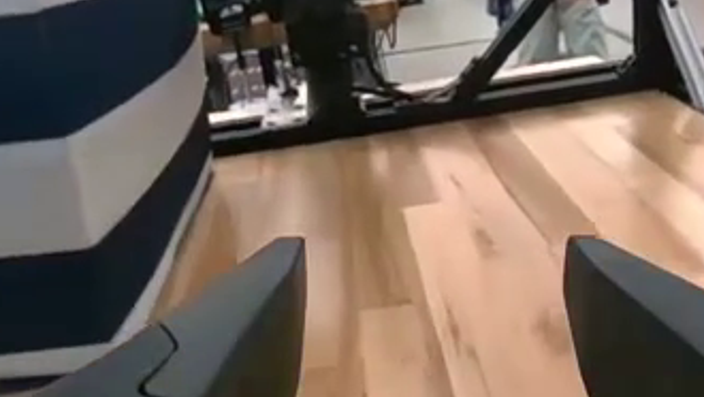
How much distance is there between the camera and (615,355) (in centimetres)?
8.7

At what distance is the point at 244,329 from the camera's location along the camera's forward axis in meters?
0.074

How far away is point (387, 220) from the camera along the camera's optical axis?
0.554 meters

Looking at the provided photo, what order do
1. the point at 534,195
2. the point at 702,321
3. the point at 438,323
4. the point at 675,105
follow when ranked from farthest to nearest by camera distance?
the point at 675,105, the point at 534,195, the point at 438,323, the point at 702,321

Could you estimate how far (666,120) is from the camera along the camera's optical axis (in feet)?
2.184

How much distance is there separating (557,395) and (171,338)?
309 mm

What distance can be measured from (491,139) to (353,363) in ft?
1.172

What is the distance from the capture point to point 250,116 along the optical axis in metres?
0.806

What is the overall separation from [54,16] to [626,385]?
32.1 cm

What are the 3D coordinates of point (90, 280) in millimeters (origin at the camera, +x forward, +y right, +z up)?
(393, -145, -45)

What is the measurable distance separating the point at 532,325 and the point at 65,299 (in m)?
0.265

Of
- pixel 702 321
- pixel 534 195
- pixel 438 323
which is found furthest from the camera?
pixel 534 195

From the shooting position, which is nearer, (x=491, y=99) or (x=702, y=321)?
(x=702, y=321)

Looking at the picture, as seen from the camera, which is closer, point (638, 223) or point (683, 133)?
point (638, 223)

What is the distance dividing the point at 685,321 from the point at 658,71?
29.68 inches

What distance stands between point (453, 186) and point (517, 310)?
0.641 ft

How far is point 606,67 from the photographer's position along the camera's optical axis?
0.782m

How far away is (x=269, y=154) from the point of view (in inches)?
29.40

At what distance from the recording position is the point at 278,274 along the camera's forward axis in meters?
0.090

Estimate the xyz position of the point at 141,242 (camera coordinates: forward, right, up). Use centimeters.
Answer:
(46.0, -13.7, -2.8)

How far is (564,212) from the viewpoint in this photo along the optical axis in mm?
523

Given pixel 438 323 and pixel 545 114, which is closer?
pixel 438 323

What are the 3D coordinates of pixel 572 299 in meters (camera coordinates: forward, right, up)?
(0.099, 0.032, -0.014)
